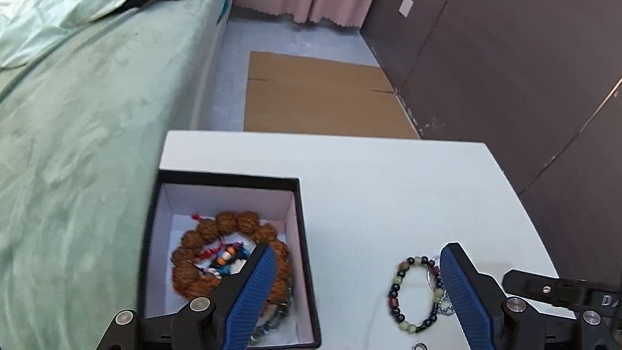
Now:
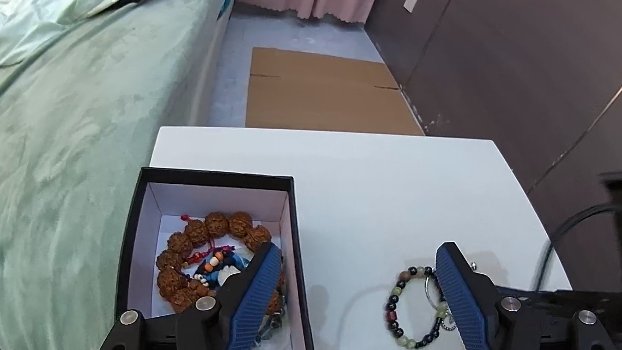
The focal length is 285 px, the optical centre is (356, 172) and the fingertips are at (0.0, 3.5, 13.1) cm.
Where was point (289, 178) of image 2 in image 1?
[295, 180]
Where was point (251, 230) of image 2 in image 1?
[259, 228]
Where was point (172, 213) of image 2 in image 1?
[183, 212]
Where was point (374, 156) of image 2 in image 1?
[373, 158]
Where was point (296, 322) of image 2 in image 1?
[303, 310]
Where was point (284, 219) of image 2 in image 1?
[290, 217]
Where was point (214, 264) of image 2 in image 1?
[226, 259]
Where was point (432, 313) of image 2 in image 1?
[429, 299]
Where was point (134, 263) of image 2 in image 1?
[151, 258]
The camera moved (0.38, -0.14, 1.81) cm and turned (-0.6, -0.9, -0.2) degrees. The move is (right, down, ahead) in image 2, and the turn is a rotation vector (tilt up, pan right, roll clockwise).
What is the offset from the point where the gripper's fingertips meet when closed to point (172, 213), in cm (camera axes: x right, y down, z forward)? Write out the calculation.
Same point in image 1: (183, 212)
Lens distortion: too large to triangulate
Estimated depth: about 18.0 cm
Right of the camera: about -13.8 cm
Down from the camera: about 3.1 cm
From the fingertips = (right, down, depth) - fingertips = (-13.8, 3.1, 18.0) - (0.0, 3.5, 13.1) = (-13.8, -0.4, 4.9) cm
Is that point where the fingertips would close? no
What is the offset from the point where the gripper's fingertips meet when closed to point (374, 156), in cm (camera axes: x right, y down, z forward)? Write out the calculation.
Same point in image 1: (373, 158)
Lens distortion: small
Without the rotation = (373, 158) rotated by (0.6, 0.9, 0.2) degrees = (378, 155)
Parallax in x = 378 - 374 = 4 px, too small to triangulate
Estimated depth: about 30.1 cm
Right of the camera = (x - centre x) * depth / focal length = (374 - 356) * 30.1 / 285 = 1.9 cm
Down from the camera = (y - centre y) * depth / focal length = (156 - 172) * 30.1 / 285 = -1.7 cm
From the fingertips = (right, down, depth) - fingertips = (1.9, -1.7, 30.1) - (0.0, 3.5, 13.1) = (1.9, -5.2, 17.0) cm
Is that point where the fingertips would close? no
